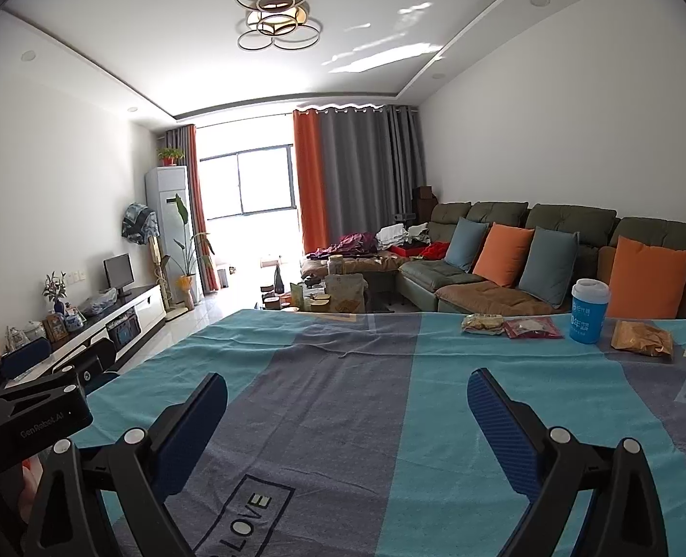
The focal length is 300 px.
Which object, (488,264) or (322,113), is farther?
(322,113)

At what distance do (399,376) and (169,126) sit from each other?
3.993 metres

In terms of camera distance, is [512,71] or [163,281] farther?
[163,281]

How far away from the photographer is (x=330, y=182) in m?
3.459

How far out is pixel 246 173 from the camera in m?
3.637

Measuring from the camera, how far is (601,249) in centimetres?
97.4

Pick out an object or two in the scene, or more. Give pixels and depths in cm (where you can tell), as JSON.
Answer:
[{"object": "green sofa", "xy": [573, 219], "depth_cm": 119.4}, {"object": "white lid", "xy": [590, 290], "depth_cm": 26.4}, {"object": "pale snack wrapper", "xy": [482, 323], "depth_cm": 35.4}, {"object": "red packet", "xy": [533, 328], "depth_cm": 32.8}, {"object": "yellow-brown bag", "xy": [640, 339]}]

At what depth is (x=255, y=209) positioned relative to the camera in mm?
3779

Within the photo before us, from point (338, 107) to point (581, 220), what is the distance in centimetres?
306.4

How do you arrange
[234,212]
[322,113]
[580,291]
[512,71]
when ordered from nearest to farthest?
[580,291]
[512,71]
[322,113]
[234,212]

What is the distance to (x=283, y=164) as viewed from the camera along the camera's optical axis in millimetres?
3648

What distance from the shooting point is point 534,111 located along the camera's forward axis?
146.8cm

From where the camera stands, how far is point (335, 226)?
3.583 m

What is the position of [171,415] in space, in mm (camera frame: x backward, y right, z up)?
(-71, -51, -40)

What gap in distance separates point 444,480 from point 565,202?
1870mm

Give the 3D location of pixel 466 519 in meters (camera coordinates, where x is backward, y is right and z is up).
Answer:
(-0.117, 0.070, -0.136)

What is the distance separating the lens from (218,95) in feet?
8.371

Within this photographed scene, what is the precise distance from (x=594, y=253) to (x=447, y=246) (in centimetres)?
137.5
